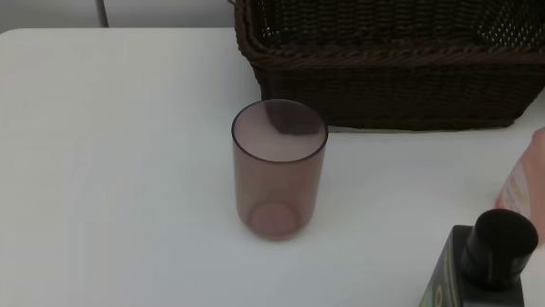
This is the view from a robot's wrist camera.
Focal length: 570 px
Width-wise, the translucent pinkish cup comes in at 2.5in.
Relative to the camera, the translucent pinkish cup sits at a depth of 17.3in.
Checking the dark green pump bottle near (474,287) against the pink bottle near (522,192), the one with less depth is the dark green pump bottle.
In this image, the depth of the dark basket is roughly 18.2in.
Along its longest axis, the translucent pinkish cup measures 4.3in.
